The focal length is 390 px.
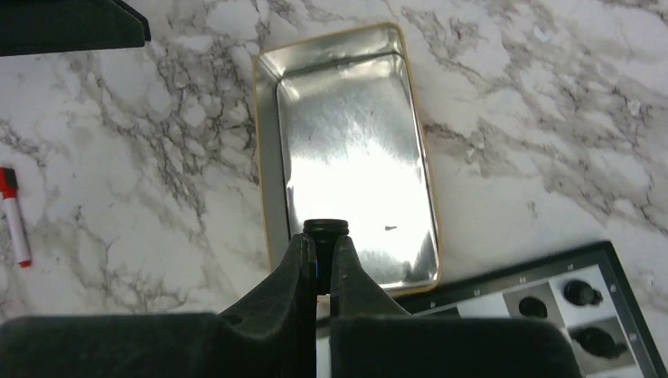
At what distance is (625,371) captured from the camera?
0.241m

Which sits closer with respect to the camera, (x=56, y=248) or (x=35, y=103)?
(x=56, y=248)

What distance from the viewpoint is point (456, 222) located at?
0.295 meters

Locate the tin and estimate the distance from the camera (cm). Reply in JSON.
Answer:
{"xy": [344, 146], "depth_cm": 32.5}

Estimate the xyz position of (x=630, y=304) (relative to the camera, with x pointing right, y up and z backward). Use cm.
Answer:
(19.2, -7.5, -24.6)

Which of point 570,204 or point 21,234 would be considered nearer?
point 570,204

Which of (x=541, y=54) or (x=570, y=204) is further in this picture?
(x=541, y=54)

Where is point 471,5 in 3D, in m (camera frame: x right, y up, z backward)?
(0.113, 0.150, -0.319)

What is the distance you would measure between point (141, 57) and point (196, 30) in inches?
2.50

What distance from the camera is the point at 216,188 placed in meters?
0.349

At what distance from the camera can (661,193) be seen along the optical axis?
26.6cm

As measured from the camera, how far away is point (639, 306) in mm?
259

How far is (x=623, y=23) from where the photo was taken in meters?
0.289

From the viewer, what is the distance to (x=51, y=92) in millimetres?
413

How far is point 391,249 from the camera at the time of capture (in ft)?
0.991

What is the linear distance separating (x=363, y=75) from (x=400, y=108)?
0.145 feet

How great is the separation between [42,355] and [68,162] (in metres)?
0.436

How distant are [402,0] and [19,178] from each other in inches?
16.38
